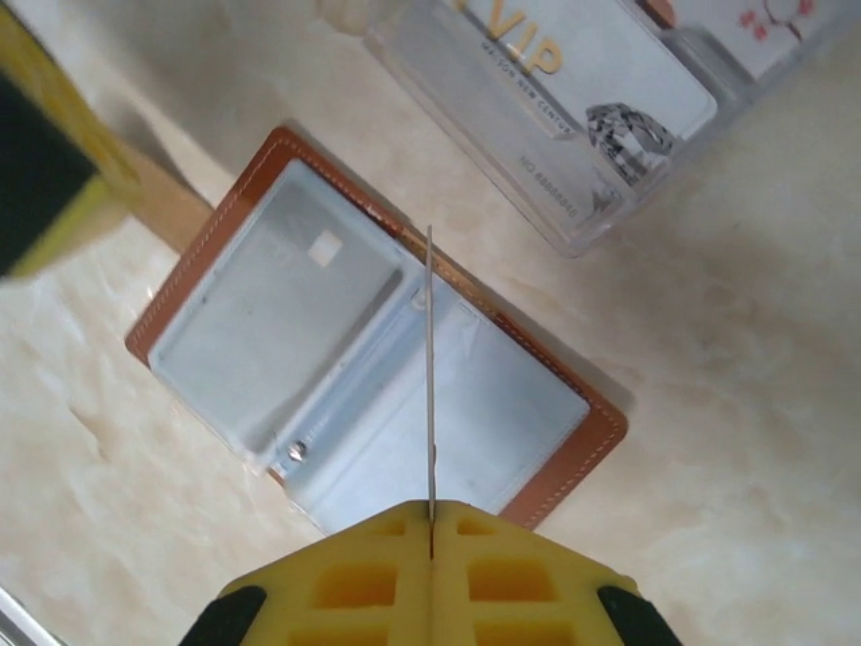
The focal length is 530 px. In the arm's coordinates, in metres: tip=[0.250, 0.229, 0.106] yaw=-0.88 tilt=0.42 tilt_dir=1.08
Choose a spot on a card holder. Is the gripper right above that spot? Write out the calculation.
Card holder: pixel (498, 405)
Going straight down, the gripper lands at: (473, 419)
Gap right in the picture ~ 0.008 m
Gap up in the picture ~ 0.005 m
Picture right, in the arm's axes = (cos(yaw), sin(yaw)) = (cos(-0.88), sin(-0.88)) = (0.637, -0.771)
Picture up, in the arm's axes = (-sin(yaw), cos(yaw)) = (0.771, 0.637)
Move = gap right * picture right + gap up * picture up = 0.008 * (0.637, -0.771) + 0.005 * (0.771, 0.637) = (0.009, -0.003) m
Target = tip + move = (0.250, 0.229) + (0.009, -0.003) = (0.259, 0.226) m
Distance to move = sqrt(0.009**2 + (-0.003)**2) = 0.009 m
Lined up (within 0.02 m)? 0.009 < 0.02, so yes
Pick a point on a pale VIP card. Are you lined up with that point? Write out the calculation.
Pale VIP card: pixel (538, 81)
Going straight down, the gripper lands at: (473, 419)
Gap right in the picture ~ 0.019 m
Gap up in the picture ~ 0.102 m
Picture right, in the arm's axes = (cos(yaw), sin(yaw)) = (cos(-0.88), sin(-0.88)) = (0.637, -0.771)
Picture up, in the arm's axes = (-sin(yaw), cos(yaw)) = (0.771, 0.637)
Move = gap right * picture right + gap up * picture up = 0.019 * (0.637, -0.771) + 0.102 * (0.771, 0.637) = (0.091, 0.050) m
Target = tip + move = (0.250, 0.229) + (0.091, 0.050) = (0.341, 0.279) m
Distance to move = sqrt(0.091**2 + 0.050**2) = 0.104 m
Lined up (within 0.02 m)? 0.104 >= 0.02, so no
